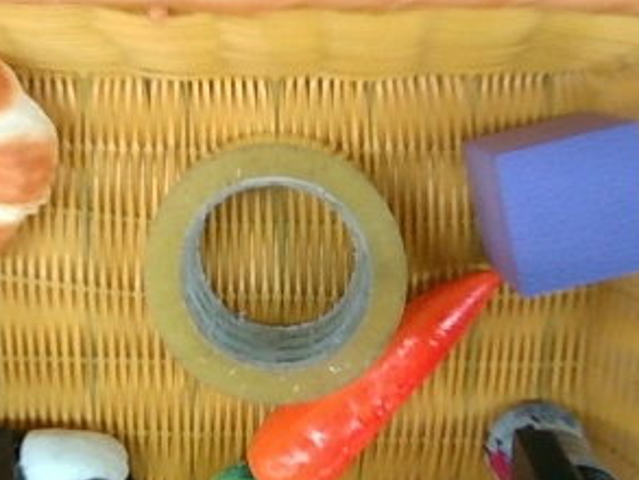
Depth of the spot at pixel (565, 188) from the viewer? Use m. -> Approx. 0.34 m.
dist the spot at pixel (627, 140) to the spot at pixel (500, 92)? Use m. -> Approx. 0.08 m.
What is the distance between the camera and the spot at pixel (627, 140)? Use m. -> Approx. 0.33 m.
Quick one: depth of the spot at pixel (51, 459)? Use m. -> Approx. 0.39 m.
